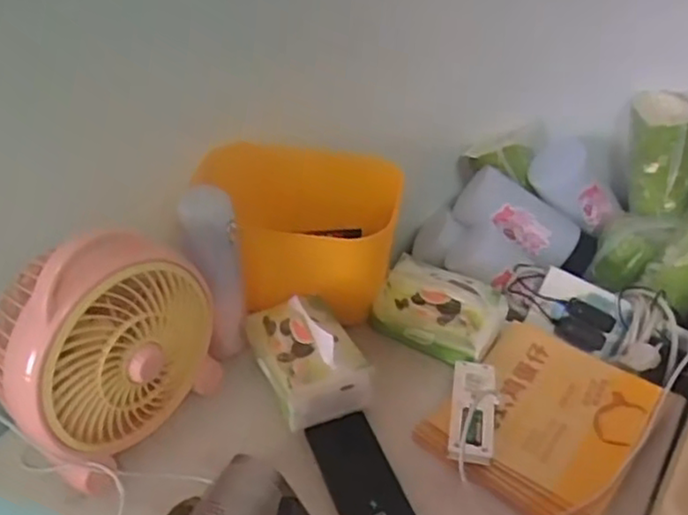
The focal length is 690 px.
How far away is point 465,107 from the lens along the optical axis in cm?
94.5

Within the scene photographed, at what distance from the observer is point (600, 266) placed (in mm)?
938

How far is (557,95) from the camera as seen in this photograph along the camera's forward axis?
0.936 meters

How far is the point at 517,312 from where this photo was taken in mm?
874

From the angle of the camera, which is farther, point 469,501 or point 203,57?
point 203,57

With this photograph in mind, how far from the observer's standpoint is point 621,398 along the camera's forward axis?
0.751 m

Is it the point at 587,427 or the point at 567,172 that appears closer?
the point at 587,427

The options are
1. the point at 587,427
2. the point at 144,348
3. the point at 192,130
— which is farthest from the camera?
the point at 192,130

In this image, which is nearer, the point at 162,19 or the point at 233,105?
the point at 162,19

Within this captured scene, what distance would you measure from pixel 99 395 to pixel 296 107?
539 millimetres

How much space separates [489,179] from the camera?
0.954 m

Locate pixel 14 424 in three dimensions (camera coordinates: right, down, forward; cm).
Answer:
(-29.1, 14.8, 61.1)

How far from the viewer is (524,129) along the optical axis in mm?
987

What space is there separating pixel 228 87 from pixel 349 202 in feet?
0.837

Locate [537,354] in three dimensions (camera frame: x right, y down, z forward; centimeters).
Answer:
(22.3, 11.2, 79.5)

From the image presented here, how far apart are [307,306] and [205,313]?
11.4cm

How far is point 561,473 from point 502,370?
133 mm

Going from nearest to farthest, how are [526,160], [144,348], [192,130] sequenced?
[144,348] → [526,160] → [192,130]

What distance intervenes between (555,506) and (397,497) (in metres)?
0.149

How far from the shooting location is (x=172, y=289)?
2.172ft

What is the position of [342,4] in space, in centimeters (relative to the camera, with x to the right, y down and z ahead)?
(-0.1, -27.8, 75.9)

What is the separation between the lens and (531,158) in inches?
38.11

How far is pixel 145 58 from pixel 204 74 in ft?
0.326
